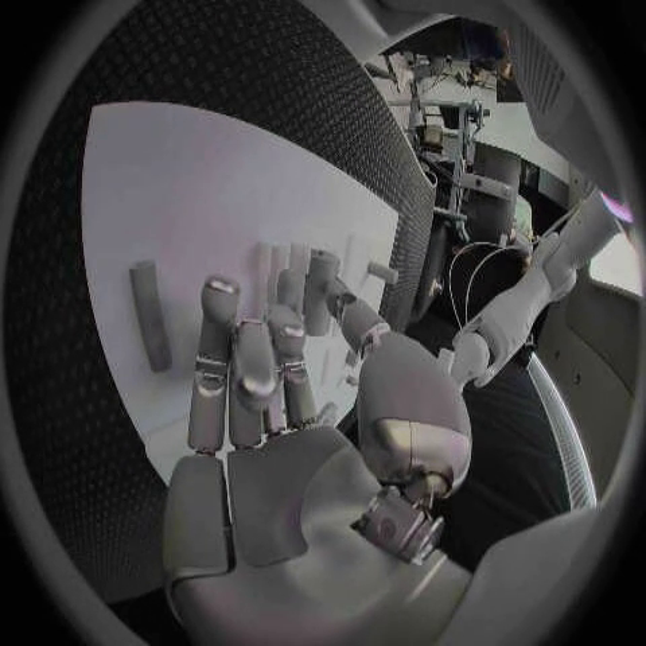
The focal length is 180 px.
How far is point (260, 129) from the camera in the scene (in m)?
0.09

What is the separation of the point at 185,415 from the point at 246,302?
9.1 centimetres

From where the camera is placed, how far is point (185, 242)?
0.09 metres

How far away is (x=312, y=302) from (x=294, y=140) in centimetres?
11.0

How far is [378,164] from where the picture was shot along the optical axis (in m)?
0.21

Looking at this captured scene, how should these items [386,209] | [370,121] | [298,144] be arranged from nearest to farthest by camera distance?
[298,144]
[370,121]
[386,209]

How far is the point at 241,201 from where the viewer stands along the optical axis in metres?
0.10

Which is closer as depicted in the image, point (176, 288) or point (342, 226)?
point (176, 288)

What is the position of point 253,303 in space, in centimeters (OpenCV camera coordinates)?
(-5.2, -1.1, 13.6)

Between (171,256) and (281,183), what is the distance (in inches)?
3.46

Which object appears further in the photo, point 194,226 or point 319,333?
point 319,333

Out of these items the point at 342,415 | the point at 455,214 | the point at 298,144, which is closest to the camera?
the point at 298,144

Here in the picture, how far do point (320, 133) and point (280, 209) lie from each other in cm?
7.4

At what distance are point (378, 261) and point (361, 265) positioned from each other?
0.07m

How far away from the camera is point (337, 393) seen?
32.9 cm

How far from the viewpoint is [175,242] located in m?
0.08

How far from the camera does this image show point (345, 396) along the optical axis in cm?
36.9

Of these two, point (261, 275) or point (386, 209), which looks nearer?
point (261, 275)

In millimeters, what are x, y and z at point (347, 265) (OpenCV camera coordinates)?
(34, -54, 215)

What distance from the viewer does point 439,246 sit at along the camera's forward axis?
115.0cm

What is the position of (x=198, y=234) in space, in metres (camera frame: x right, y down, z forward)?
(-0.074, -0.042, 0.090)

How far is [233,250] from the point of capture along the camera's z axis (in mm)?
111

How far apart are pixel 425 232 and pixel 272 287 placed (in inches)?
23.44
